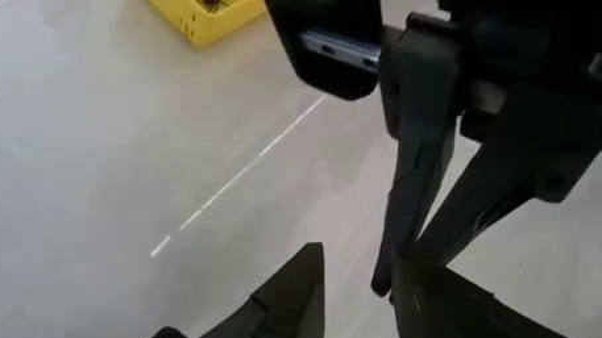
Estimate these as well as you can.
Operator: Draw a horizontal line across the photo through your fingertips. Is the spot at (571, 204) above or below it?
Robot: above
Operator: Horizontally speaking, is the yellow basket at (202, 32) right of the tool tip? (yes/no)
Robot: no
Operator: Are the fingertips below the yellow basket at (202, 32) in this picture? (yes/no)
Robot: yes
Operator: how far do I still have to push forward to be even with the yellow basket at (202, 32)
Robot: 291 millimetres
